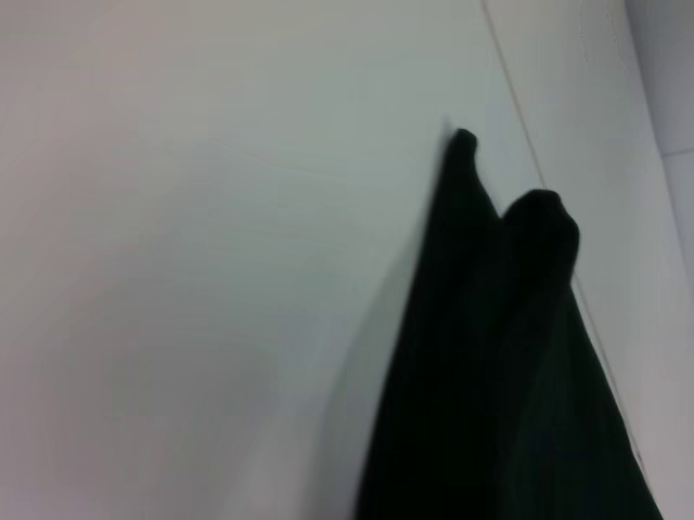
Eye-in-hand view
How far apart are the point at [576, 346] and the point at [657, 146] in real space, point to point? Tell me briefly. That's roughly 66.0 centimeters.
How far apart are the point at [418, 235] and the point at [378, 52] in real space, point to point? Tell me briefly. That's roughly 6.9 centimeters.
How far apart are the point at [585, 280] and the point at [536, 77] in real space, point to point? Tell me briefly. That's roughly 15.0 centimeters.
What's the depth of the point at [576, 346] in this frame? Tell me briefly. The camera is 41.4 centimeters from the point at [576, 346].
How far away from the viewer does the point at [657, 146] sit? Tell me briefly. I'd say 95.5 centimeters.
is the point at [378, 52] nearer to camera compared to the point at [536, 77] yes
